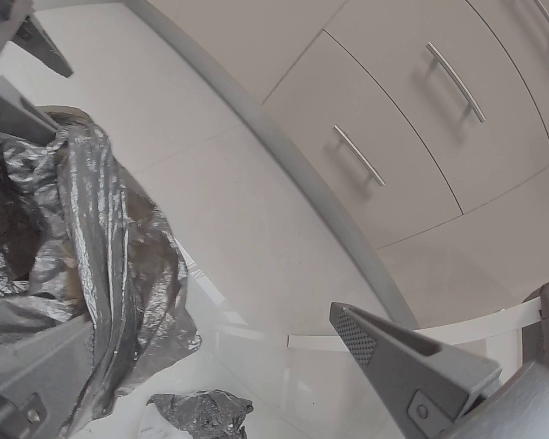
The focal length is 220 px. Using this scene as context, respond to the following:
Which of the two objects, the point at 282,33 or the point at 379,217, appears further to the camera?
the point at 379,217

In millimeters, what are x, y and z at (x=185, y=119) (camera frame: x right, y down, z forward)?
(-210, -244, 471)

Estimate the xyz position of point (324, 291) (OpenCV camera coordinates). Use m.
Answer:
(0.130, 0.181, 0.556)

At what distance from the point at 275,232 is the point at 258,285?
13.3 cm

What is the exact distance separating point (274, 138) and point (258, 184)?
0.476ft

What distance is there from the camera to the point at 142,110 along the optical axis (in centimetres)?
40.2

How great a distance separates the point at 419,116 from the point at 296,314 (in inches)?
18.03

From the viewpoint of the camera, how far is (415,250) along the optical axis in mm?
493

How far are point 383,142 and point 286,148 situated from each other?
0.254m

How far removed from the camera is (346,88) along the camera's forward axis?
15.02 inches

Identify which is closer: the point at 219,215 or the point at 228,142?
the point at 219,215

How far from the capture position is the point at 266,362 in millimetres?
394

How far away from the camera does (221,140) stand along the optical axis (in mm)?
518

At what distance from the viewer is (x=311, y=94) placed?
0.419m

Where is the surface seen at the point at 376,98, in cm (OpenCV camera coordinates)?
(20.0, -21.5, 36.7)

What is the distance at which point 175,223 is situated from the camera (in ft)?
1.239

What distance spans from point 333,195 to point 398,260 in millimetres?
233

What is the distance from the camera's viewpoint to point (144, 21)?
512mm

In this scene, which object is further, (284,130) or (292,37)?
(284,130)

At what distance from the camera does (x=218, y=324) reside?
14.32 inches

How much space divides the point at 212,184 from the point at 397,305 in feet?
2.179
